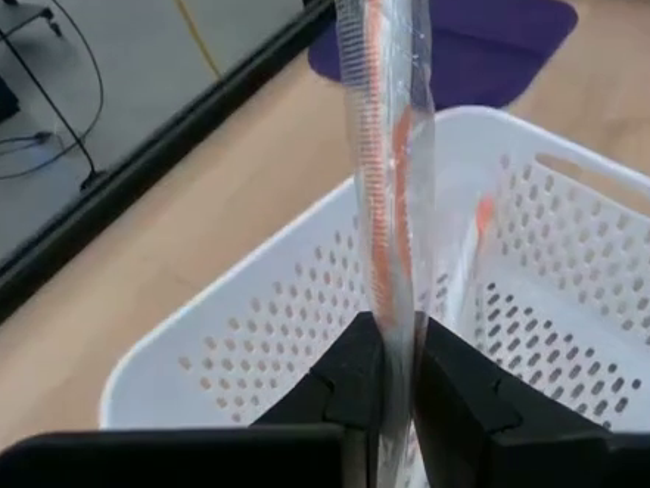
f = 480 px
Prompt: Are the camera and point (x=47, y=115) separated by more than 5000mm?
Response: No

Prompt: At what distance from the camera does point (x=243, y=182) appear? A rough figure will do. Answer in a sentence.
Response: Point (x=243, y=182) is at a depth of 327mm.

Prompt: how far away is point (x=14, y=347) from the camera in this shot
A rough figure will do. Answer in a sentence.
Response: Measured from the camera, point (x=14, y=347) is 271mm away.

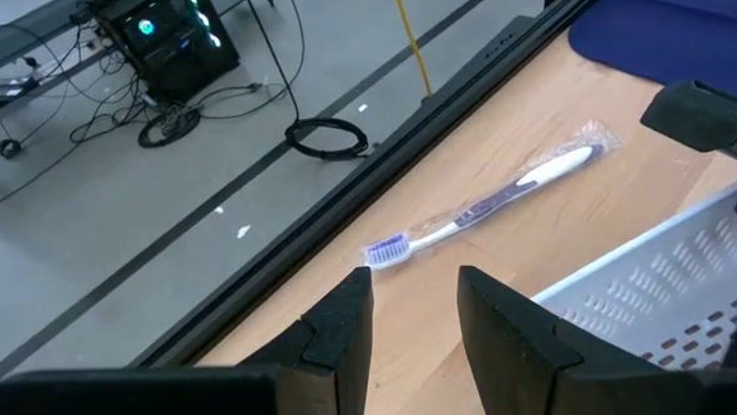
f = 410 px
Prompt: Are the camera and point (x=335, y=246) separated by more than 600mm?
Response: No

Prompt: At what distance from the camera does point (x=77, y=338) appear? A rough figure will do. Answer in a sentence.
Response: Point (x=77, y=338) is at a depth of 1367mm.

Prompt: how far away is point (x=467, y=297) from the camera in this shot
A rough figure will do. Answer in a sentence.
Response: Measured from the camera, point (x=467, y=297) is 96mm away.

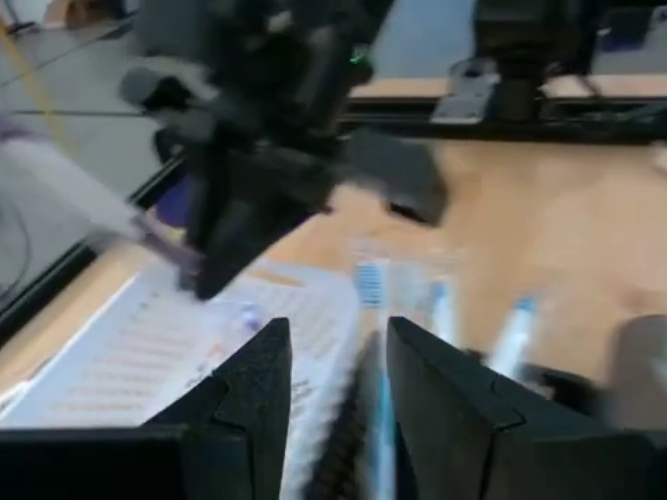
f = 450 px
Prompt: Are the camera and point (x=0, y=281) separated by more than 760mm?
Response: Yes

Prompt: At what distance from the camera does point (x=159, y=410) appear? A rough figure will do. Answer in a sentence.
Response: Point (x=159, y=410) is at a depth of 295mm.

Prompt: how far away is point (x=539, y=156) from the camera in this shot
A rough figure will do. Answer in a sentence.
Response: Measured from the camera, point (x=539, y=156) is 480mm away.

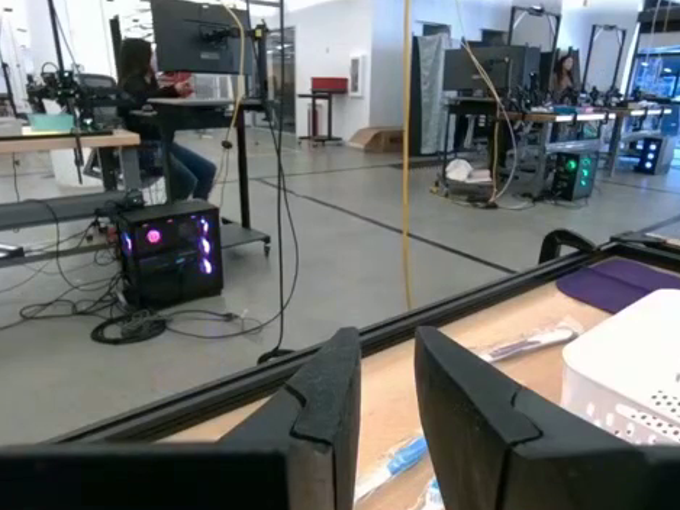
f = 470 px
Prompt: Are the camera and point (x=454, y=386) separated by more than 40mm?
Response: Yes

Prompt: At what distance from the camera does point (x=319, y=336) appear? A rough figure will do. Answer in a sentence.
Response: Point (x=319, y=336) is at a depth of 2129mm.

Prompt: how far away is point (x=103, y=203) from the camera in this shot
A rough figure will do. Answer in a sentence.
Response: Measured from the camera, point (x=103, y=203) is 2330mm away.

